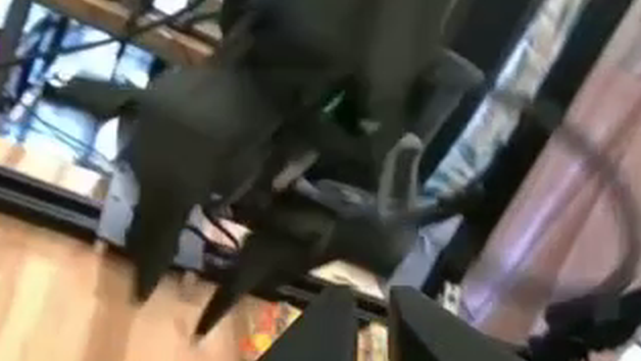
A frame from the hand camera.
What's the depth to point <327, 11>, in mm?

250 millimetres

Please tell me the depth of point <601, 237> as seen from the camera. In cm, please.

290.7 centimetres

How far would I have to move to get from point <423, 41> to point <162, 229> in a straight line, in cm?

15.7 centimetres

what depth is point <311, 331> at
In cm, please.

8.5 centimetres

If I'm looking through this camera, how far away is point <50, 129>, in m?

2.618 metres

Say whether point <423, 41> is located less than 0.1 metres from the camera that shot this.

no

